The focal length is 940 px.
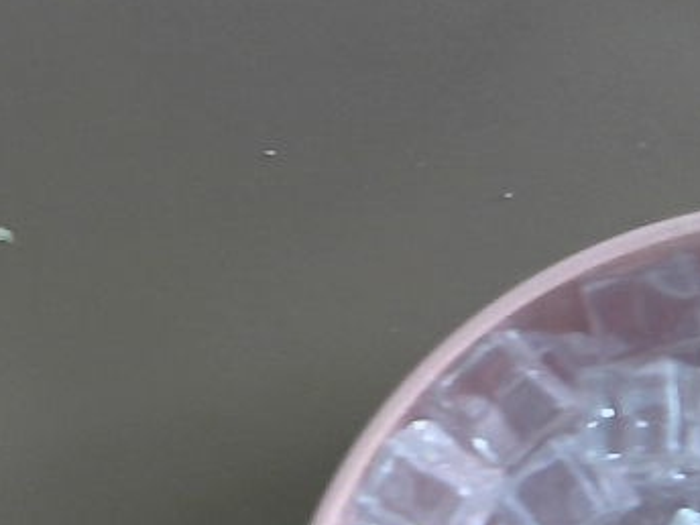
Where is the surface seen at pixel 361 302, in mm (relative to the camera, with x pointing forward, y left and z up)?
(278, -3, -12)

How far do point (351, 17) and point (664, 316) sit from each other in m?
0.128

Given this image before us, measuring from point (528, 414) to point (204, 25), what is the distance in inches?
5.85

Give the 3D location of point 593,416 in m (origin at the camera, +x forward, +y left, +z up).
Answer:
(0.209, -0.053, -0.034)

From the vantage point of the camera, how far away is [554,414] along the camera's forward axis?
0.211 m

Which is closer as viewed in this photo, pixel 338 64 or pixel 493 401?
pixel 493 401

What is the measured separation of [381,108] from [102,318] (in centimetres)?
10.4

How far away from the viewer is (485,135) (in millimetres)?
278

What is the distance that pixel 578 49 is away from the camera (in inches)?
10.94

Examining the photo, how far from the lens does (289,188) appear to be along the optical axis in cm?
27.8

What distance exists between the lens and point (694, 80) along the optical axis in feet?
0.911

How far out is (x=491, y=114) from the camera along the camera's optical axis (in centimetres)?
27.8

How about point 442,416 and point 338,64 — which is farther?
point 338,64

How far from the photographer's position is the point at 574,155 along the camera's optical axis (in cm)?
27.8

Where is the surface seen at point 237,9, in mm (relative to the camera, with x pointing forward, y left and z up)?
(278, 33, 75)

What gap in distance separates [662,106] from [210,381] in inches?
6.02

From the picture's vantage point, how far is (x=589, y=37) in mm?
278

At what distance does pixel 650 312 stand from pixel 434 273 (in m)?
0.081

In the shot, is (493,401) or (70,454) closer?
(493,401)

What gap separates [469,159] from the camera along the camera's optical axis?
278mm

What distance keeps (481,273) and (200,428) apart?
95 mm
